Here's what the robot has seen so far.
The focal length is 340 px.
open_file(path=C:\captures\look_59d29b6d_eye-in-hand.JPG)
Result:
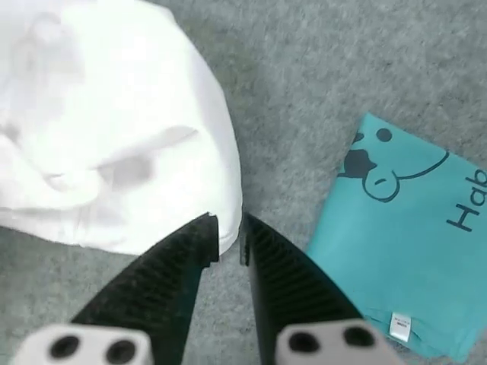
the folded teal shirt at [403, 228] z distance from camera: 24.7 cm
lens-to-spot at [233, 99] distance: 24.4 cm
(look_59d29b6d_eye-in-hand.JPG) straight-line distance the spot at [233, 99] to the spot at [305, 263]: 16.3 cm
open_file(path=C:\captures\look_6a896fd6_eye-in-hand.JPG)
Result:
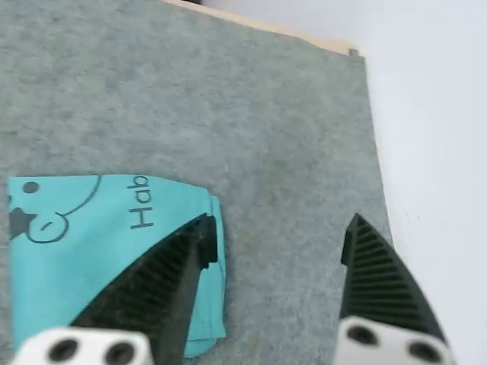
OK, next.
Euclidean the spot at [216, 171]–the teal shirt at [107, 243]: 12.6 cm
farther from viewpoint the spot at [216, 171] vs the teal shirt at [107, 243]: the spot at [216, 171]
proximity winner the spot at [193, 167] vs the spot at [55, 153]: the spot at [55, 153]
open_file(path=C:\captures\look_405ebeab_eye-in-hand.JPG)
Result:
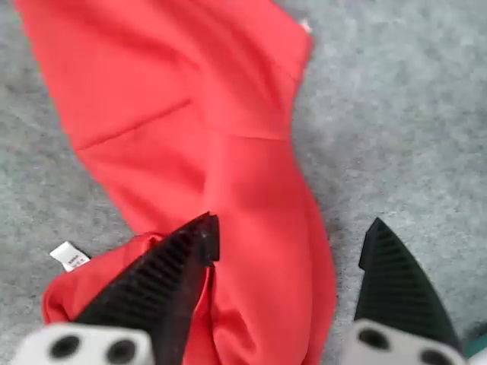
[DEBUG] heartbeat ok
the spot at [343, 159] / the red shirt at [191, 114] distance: 7.2 cm
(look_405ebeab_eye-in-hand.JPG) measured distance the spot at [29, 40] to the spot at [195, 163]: 8.3 cm
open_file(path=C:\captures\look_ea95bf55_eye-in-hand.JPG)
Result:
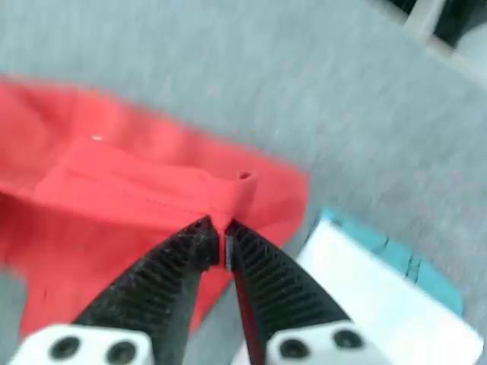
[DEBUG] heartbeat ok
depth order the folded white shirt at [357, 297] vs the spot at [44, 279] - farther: the folded white shirt at [357, 297]
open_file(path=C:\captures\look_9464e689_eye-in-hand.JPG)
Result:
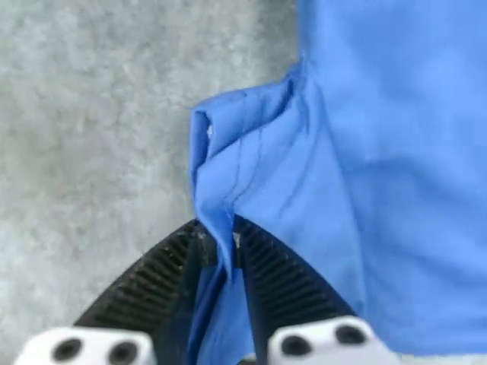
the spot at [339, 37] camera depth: 11.6 cm
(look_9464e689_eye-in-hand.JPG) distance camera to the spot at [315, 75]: 12.0 cm
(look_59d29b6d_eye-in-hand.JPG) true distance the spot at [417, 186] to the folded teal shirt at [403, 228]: 3.1 cm
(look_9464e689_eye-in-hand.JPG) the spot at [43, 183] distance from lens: 14.5 cm
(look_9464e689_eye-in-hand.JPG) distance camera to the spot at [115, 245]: 15.9 cm
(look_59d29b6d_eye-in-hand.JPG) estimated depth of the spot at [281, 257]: 11.0 cm
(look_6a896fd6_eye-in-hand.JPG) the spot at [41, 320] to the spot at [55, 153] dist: 13.0 cm
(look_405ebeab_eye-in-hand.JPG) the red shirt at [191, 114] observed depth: 15.1 cm
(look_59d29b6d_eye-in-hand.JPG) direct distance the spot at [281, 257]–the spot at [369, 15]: 20.7 cm
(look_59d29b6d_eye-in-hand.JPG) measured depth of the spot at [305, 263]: 10.6 cm
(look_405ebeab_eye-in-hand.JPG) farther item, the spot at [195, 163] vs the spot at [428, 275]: the spot at [428, 275]
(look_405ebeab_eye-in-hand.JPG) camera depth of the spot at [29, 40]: 13.8 cm
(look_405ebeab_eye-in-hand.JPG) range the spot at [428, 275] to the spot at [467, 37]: 12.5 cm
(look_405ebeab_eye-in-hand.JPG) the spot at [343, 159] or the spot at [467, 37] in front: the spot at [467, 37]
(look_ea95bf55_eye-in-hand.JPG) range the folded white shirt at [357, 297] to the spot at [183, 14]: 27.5 cm
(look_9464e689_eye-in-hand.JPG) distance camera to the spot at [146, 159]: 14.2 cm
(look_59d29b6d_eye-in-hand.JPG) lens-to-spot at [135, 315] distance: 8.4 cm
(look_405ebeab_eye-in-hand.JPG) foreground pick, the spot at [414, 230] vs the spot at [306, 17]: the spot at [306, 17]
